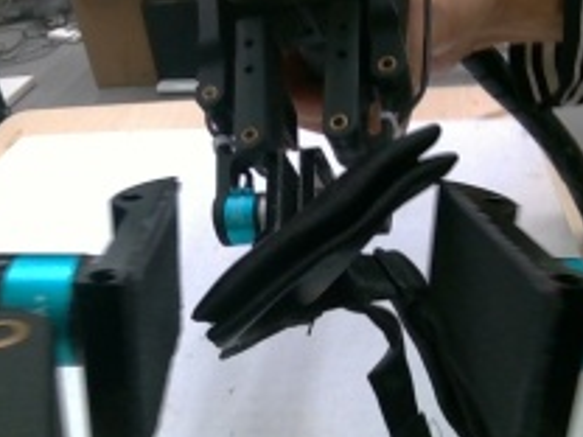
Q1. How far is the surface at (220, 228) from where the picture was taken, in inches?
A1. It's about 7.2 in away.

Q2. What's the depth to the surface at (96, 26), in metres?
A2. It's 2.243 m away.

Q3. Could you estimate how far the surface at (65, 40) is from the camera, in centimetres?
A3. Roughly 306.6 cm.

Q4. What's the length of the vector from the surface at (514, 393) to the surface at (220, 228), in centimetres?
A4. That's roughly 11.1 cm.

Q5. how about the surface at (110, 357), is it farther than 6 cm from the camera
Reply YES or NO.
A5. YES

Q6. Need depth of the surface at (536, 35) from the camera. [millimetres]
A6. Maybe 289 mm.

